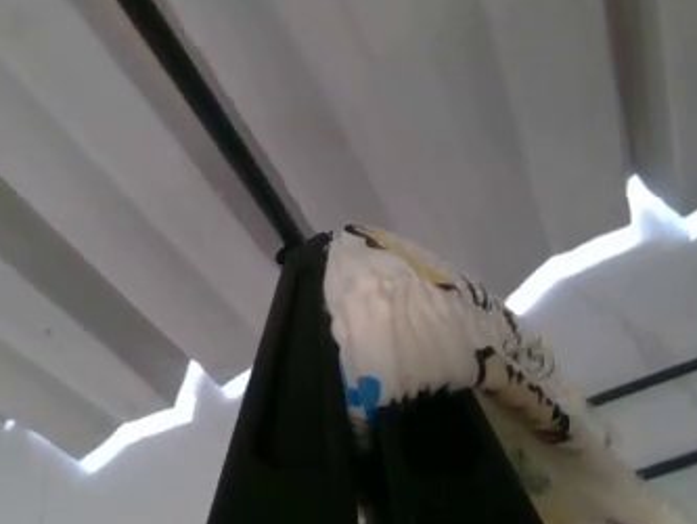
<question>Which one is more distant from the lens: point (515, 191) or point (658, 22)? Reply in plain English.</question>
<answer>Of point (515, 191) and point (658, 22), the one with the larger depth is point (515, 191).</answer>
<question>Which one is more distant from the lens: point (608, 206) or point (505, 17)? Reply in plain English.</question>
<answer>Of point (608, 206) and point (505, 17), the one with the larger depth is point (608, 206).</answer>
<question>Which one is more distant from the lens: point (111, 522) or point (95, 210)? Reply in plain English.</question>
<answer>Of point (111, 522) and point (95, 210), the one with the larger depth is point (111, 522).</answer>
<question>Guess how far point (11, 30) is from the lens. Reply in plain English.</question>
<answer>Relative to the camera, point (11, 30) sits at a depth of 82.3 cm.</answer>
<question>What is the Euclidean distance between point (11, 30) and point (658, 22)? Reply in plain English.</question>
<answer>distance from point (11, 30) to point (658, 22) is roughly 88.0 cm</answer>
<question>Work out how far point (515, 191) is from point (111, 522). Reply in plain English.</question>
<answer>Between point (515, 191) and point (111, 522), the distance is 104.6 cm.</answer>
